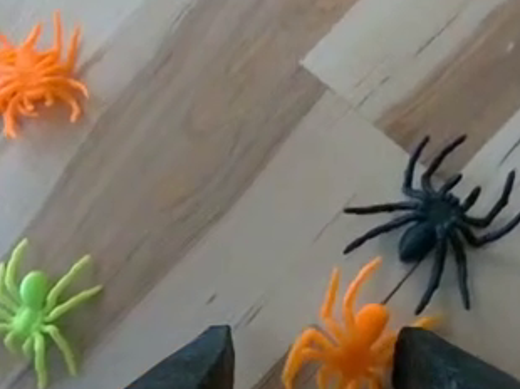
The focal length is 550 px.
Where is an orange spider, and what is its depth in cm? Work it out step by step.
Pixel: (354, 347)
Endpoints: (297, 340), (391, 356)
Apparent span = sqrt((391 - 297)^2 + (356 - 340)^2) = 95 px
Real span: about 1.9 cm
Distance from the camera = focal length * real span / apparent span = 550 * 1.9 / 95 = 11.0 cm
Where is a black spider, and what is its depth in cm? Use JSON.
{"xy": [445, 223], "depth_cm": 10.7}
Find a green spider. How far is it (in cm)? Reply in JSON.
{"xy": [24, 321], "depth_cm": 12.8}
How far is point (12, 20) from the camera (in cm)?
14.2
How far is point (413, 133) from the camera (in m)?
0.113
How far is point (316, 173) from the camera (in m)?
0.116
